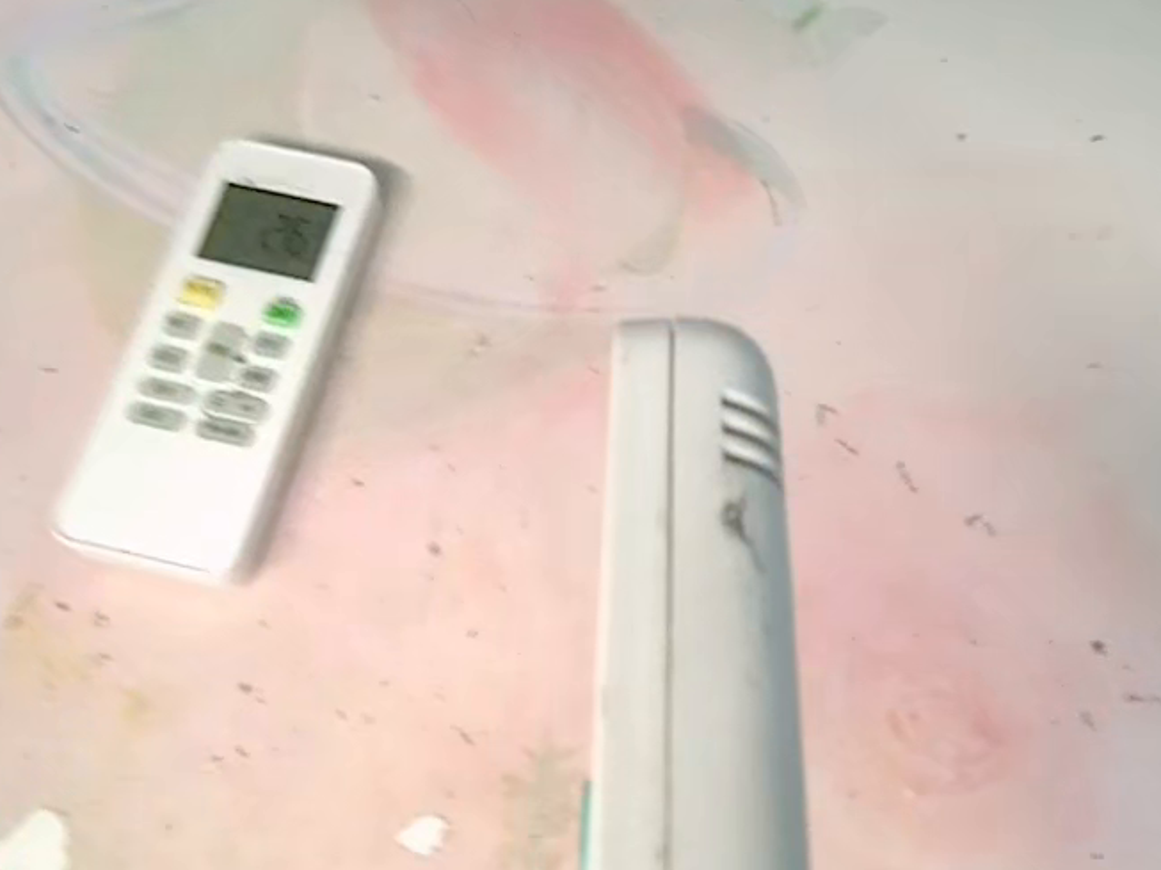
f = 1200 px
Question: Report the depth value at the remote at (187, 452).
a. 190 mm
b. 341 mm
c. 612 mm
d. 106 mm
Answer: b

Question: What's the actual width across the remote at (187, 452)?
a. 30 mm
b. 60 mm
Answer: b

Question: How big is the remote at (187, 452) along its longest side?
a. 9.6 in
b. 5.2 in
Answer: b

